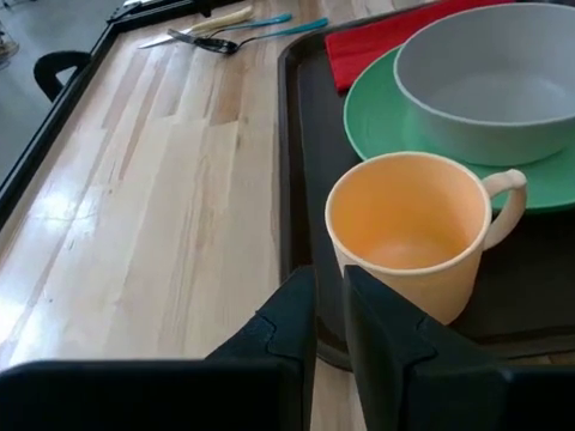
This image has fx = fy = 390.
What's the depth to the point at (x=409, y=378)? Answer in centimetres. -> 6 cm
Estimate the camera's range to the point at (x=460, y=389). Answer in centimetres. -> 5 cm
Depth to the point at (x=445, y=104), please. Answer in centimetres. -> 35 cm
